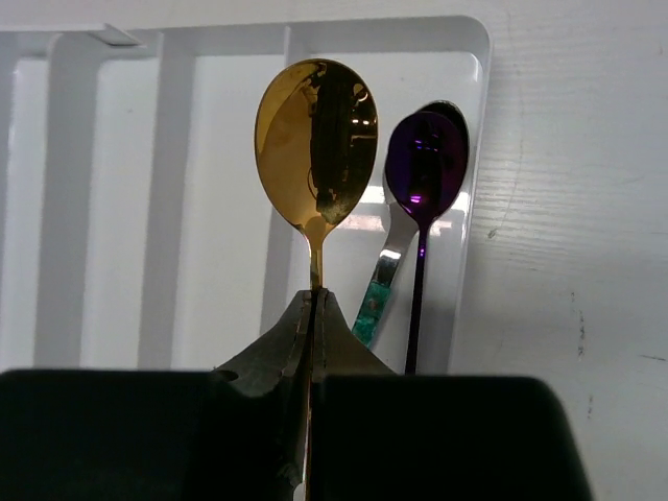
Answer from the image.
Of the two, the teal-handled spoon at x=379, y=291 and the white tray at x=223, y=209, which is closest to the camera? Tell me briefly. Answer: The teal-handled spoon, by the look of it.
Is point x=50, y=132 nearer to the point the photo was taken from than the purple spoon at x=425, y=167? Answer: nope
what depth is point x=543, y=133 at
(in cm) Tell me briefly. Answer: It's roughly 20.8 cm from the lens.
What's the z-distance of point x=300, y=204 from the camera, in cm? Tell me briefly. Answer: Estimated at 12.7 cm.
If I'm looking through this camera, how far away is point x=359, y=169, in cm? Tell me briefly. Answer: 12.4 cm.
